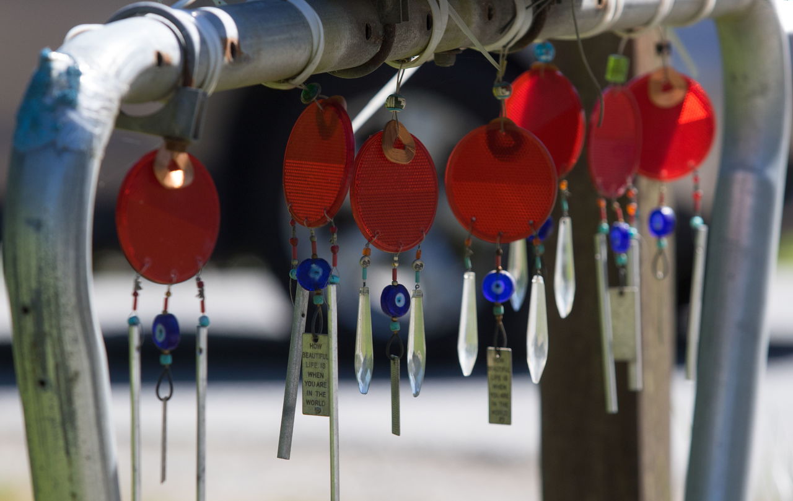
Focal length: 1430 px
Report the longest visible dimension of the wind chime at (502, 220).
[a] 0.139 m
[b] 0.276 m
[b]
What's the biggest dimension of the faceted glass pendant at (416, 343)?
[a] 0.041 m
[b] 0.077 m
[b]
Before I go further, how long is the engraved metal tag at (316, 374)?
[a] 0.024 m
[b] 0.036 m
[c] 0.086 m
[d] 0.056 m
[d]
